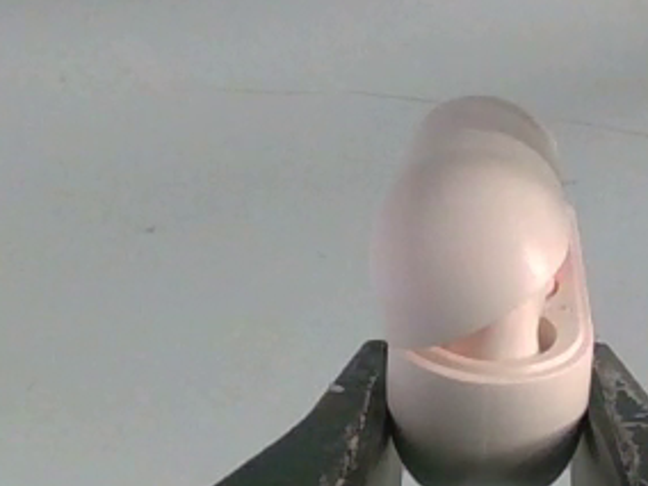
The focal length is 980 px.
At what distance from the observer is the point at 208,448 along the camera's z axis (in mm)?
370

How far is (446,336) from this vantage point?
108 mm

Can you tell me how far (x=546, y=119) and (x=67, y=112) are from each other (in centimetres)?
20.0

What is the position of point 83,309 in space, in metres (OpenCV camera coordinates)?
(-0.089, 0.025, 0.396)

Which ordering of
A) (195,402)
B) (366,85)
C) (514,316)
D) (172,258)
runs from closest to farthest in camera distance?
(514,316) → (195,402) → (172,258) → (366,85)

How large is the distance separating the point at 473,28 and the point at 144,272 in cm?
17.6

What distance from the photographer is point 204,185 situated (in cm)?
41.4

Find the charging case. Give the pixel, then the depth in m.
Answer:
(480, 357), 0.108 m

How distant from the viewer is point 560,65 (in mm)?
426

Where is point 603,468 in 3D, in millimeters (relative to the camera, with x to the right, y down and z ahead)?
(30, 24, 100)

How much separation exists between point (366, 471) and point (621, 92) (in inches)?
13.88

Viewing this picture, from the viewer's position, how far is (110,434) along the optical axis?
37.5cm

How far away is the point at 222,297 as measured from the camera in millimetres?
393

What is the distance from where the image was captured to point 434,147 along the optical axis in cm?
12.3

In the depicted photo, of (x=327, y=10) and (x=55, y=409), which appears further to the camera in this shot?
(x=327, y=10)

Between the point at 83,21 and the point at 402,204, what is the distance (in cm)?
36.5

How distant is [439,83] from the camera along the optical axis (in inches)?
16.77

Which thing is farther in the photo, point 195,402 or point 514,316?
point 195,402
